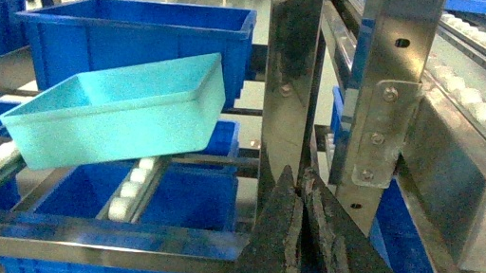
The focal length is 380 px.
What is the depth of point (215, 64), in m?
0.684
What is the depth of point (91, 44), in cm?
79.8
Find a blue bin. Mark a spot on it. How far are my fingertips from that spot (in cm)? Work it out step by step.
Where the fingertips would meet: pixel (297, 175), depth: about 10.1 cm
Blue bin: pixel (90, 34), depth: about 79.0 cm
Ahead = object depth - fingertip depth = 79.0 - 10.1 = 68.9 cm
Right of the fingertips: about -37.1 cm
Down from the fingertips: about -13.8 cm
Distance = sqrt(ahead^2 + right^2 + down^2) = sqrt(68.9^2 + (-37.1)^2 + (-13.8)^2) = 79.5 cm
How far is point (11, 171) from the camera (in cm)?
59.7
